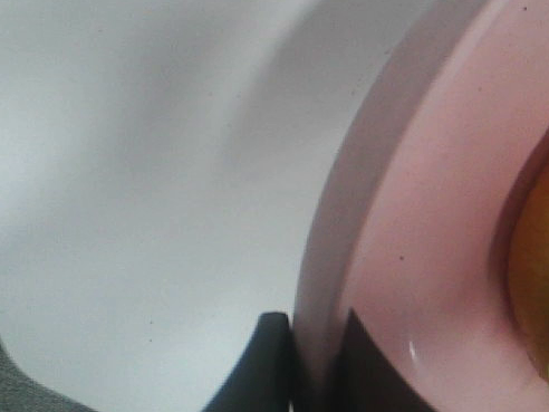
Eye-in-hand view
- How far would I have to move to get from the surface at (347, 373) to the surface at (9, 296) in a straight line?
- 15.0 centimeters.
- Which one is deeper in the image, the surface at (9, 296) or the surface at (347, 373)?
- The surface at (9, 296).
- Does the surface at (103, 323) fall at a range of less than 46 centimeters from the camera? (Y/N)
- Y.
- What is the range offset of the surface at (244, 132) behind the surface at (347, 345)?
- 12.0 centimeters.
